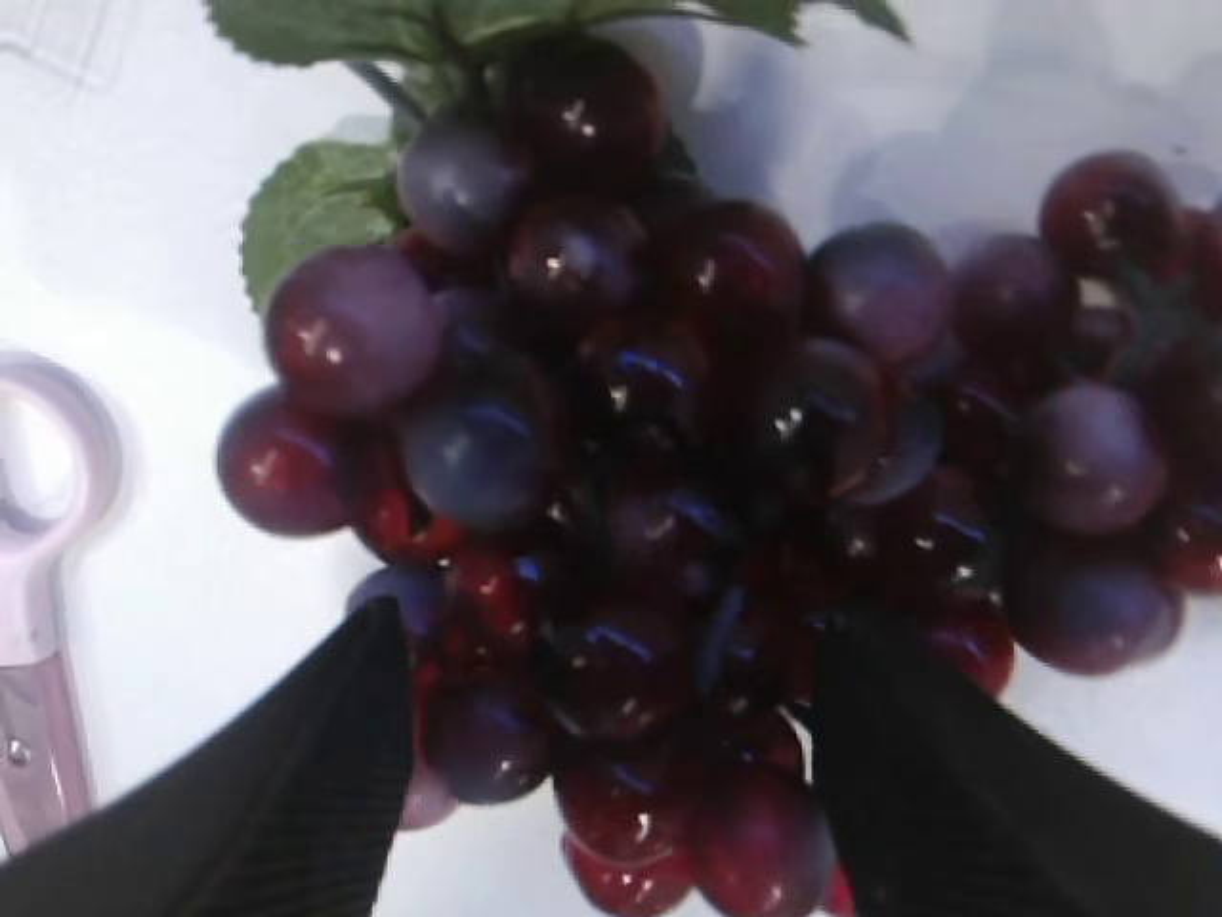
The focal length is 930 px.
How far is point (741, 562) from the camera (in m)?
0.108
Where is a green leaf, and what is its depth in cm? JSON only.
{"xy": [329, 195], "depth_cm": 15.2}
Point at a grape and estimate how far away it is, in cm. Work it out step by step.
Pixel: (354, 323)
Opposite edges: (266, 331), (442, 331)
Size in the image = 442 - 266 = 176 px
Actual size ~ 1.8 cm
Distance = focal length * actual size / size in the image = 930 * 1.8 / 176 = 9.5 cm
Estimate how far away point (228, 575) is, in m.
0.172
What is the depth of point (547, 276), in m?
0.108
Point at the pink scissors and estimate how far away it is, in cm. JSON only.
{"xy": [44, 772], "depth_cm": 17.7}
